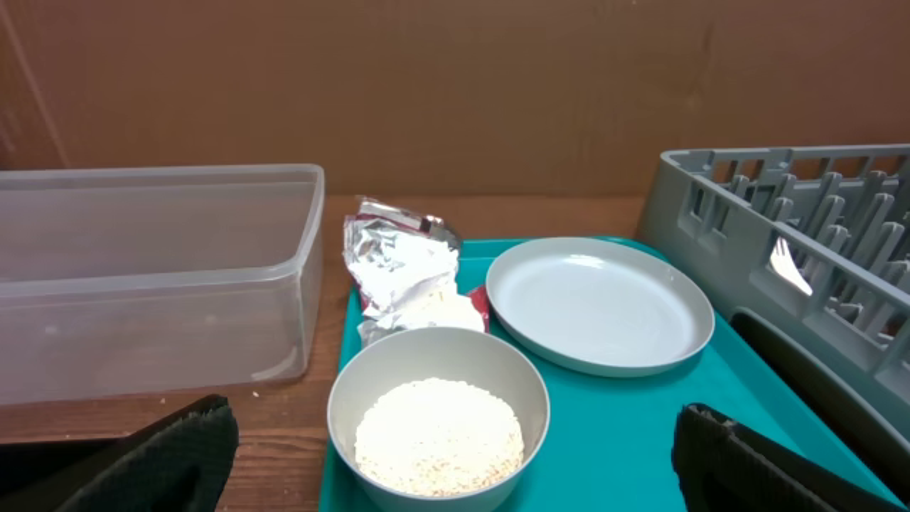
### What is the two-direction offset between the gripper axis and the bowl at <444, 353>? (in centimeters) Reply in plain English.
Aligning the claw with the bowl at <444, 353> in the tool frame takes 0.8 cm to the left and 11.7 cm down.

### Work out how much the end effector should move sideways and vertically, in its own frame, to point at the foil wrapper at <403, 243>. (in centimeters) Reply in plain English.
Aligning the claw with the foil wrapper at <403, 243> in the end effector's frame takes 4.6 cm to the left and 8.9 cm down.

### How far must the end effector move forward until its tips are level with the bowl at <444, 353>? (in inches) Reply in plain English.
Measured along the approach axis, the fingertips are short of the bowl at <444, 353> by 6.8 in.

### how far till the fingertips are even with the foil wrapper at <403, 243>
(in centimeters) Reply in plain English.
Only counting the approach direction, the foil wrapper at <403, 243> is forward of the fingertip plane by 28.4 cm.

